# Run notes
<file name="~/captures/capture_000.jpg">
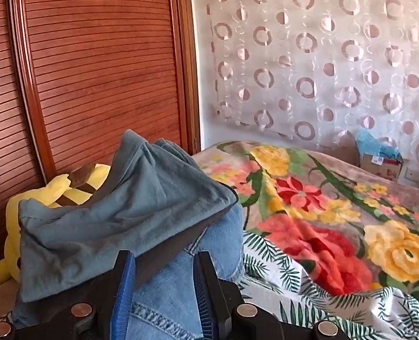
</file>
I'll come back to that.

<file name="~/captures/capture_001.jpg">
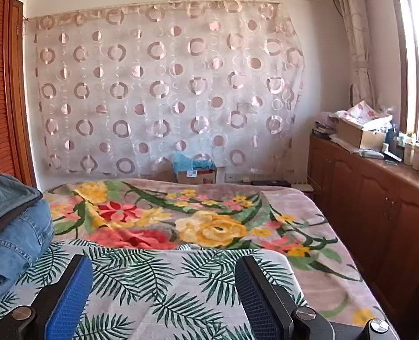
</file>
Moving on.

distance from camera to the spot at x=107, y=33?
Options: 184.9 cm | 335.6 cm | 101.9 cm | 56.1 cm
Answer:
184.9 cm
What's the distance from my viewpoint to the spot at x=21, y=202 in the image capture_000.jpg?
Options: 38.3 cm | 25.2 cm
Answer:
25.2 cm
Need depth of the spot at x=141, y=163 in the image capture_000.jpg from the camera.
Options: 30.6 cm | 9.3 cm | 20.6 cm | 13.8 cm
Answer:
30.6 cm
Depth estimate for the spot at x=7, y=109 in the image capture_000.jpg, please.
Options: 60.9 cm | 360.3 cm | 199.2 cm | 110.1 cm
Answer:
60.9 cm
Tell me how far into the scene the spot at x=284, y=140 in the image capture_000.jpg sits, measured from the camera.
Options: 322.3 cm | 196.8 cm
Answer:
196.8 cm
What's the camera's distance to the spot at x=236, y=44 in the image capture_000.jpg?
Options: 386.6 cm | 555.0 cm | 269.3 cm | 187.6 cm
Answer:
187.6 cm
